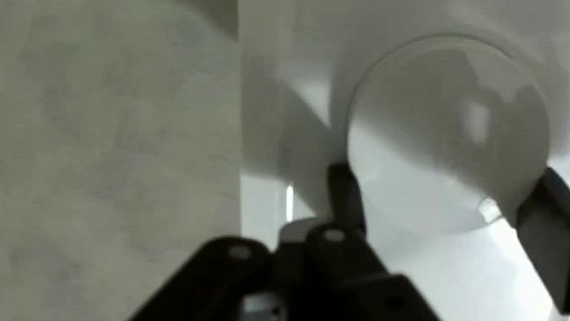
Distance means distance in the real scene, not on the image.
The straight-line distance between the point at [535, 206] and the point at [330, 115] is 2 inches.
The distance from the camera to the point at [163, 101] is 15 inches.
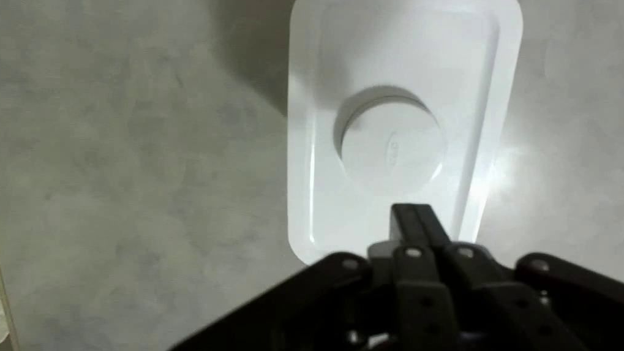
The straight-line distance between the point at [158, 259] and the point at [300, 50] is 13 inches.
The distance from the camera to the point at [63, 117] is 17 inches.
